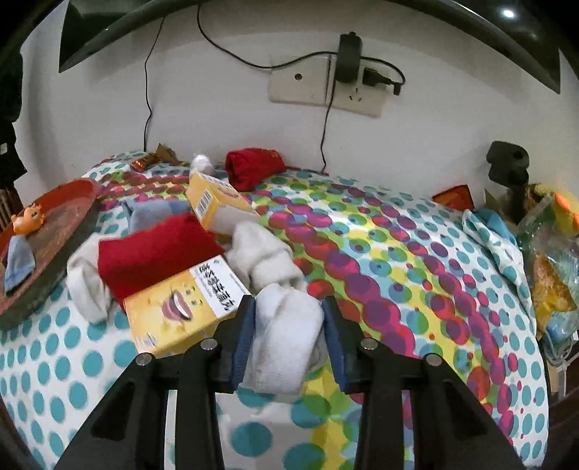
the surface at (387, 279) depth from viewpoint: 19.5 centimeters
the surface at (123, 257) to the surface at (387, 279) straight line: 22.8 centimeters
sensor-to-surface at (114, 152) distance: 40.4 centimeters
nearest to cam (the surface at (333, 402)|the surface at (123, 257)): The surface at (333, 402)
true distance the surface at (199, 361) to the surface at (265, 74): 36.1 centimeters
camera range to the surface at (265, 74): 26.5 centimeters
